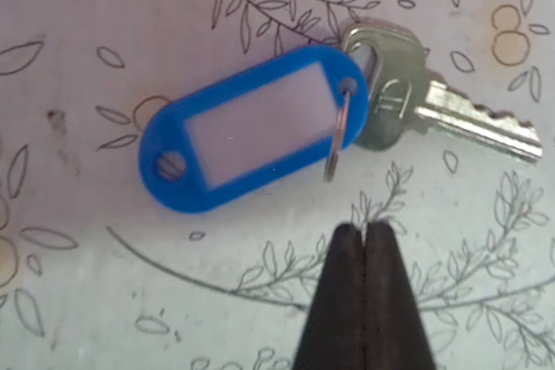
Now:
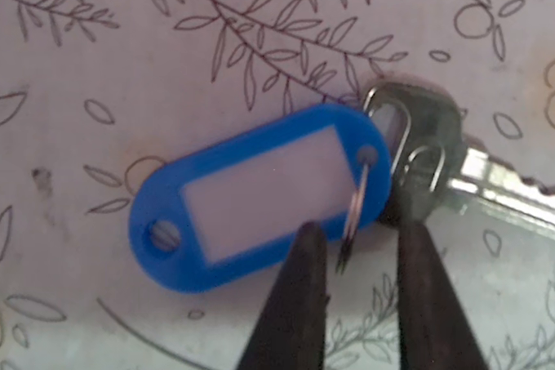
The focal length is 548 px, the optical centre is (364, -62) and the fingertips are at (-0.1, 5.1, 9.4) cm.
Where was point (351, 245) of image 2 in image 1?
[336, 162]
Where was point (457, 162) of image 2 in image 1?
[421, 92]
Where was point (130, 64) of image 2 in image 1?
[138, 14]
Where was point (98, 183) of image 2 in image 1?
[108, 121]
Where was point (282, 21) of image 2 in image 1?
out of view
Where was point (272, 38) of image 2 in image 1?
out of view
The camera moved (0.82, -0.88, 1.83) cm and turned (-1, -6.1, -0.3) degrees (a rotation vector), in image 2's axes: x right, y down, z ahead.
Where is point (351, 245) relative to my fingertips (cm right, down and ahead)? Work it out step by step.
Same point in image 1: (336, 162)
Lens distortion: small
Corrected for the turn = (336, 162) rotated by (1, 6.1, 0.3) degrees = (393, 151)
Disparity in y = 151 − 245 = -94 px
Pixels from centre = 151 − (-62) = 213 px
Depth = (focal length × move down − pixels from centre × move ahead) ÷ disparity = (548 × (-0.88) − 213 × 1.83) ÷ (-94) = (-482.24 − 389.79) ÷ (-94) = -872.03 ÷ (-94) = 9.3 cm
Right of the camera ≈ -0.2 cm
Down from the camera ≈ 4.8 cm
Offset = (right, down, depth) − fingertips = (-0.2, 4.8, 9.3) − (-0.1, 5.1, 9.4) = (-0.1, -0.3, -0.1) cm
Between the fingers? yes
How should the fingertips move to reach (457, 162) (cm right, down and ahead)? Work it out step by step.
Same point in image 1: (421, 92)
Lens distortion: small
Corrected for the turn = (421, 92) rotated by (1, 6.1, 0.3) degrees = (480, 85)
Disparity in y = 85 − 162 = -77 px
Pixels from centre = 85 − (-62) = 147 px
Depth = (focal length × move down − pixels from centre × move ahead) ÷ disparity = (548 × (-0.88) − 147 × 1.83) ÷ (-77) = (-482.24 − 269.01) ÷ (-77) = -751.25 ÷ (-77) = 9.8 cm
Right of the camera ≈ 1.7 cm
Down from the camera ≈ 3.7 cm
Offset = (right, down, depth) − fingertips = (1.7, 3.7, 9.8) − (-0.1, 5.1, 9.4) = (1.8, -1.4, 0.4) cm
Between the fingers? maybe
